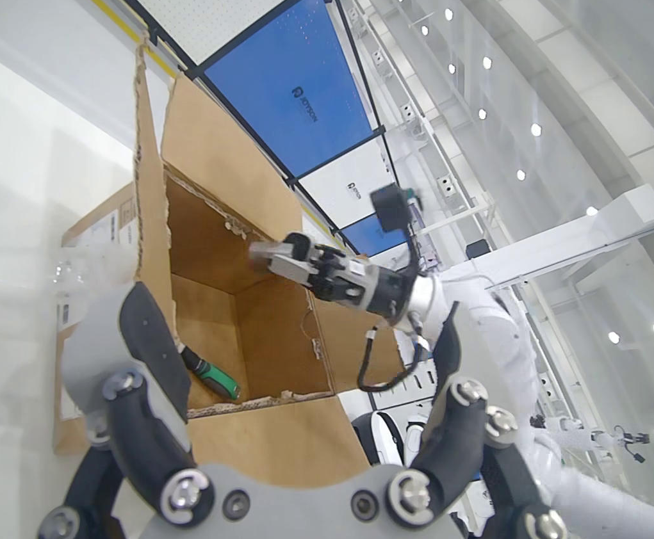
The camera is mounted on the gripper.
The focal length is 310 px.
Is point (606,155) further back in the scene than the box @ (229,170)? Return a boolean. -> True
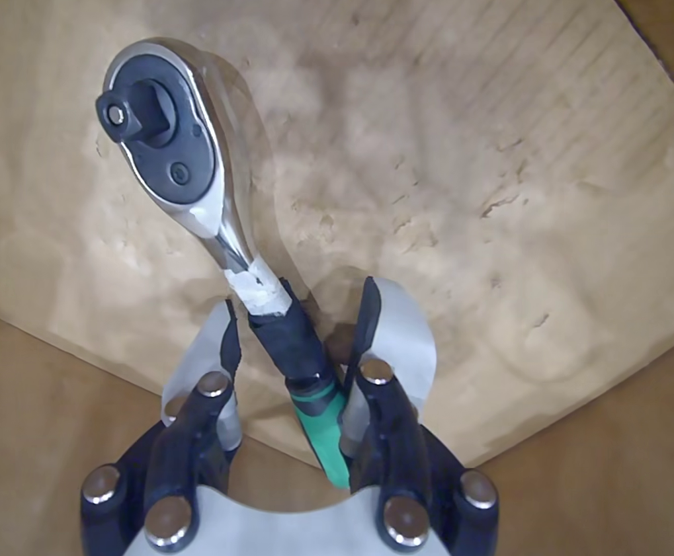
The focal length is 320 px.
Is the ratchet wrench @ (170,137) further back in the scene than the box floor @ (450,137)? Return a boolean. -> False
